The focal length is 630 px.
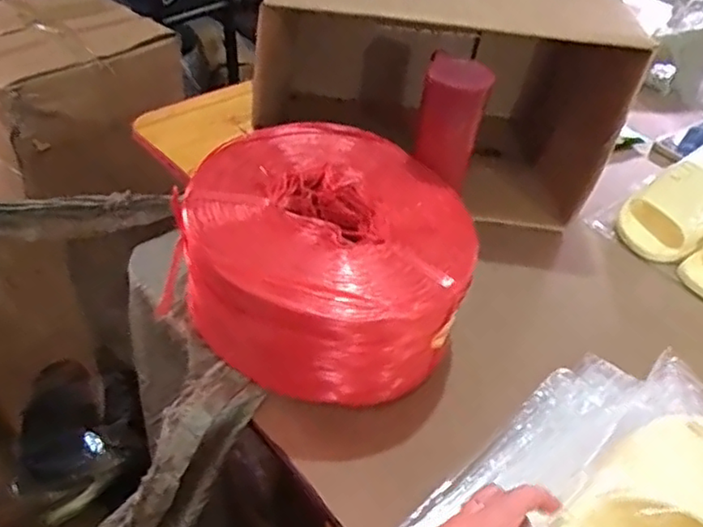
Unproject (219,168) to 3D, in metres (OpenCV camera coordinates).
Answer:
(-0.131, -0.095, 0.622)

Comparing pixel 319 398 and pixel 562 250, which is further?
pixel 562 250

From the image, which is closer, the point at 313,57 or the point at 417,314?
the point at 417,314

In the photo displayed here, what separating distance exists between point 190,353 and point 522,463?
321mm

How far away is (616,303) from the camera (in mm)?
770

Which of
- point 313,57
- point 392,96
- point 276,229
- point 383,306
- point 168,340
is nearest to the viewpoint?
point 383,306

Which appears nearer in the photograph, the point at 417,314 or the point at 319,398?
the point at 417,314

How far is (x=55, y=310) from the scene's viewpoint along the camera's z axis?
98.4 cm

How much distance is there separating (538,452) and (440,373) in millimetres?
113

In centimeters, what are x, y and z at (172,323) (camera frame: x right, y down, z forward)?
(-18.4, 6.1, 63.9)

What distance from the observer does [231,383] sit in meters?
0.584

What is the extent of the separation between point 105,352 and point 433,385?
0.655 metres

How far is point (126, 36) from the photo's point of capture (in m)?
1.658

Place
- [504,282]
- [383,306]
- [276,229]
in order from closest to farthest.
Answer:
[383,306], [276,229], [504,282]

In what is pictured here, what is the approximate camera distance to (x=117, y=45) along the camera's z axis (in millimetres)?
1645

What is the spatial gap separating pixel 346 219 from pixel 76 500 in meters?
0.589

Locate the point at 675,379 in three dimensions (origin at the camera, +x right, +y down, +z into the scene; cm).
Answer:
(25.2, 9.0, 51.7)

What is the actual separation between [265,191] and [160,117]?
0.428 metres

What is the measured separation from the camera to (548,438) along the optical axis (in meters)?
0.573

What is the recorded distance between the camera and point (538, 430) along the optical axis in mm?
579

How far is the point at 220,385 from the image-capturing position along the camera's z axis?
1.909 ft

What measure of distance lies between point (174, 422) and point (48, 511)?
465mm

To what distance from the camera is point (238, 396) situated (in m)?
0.576
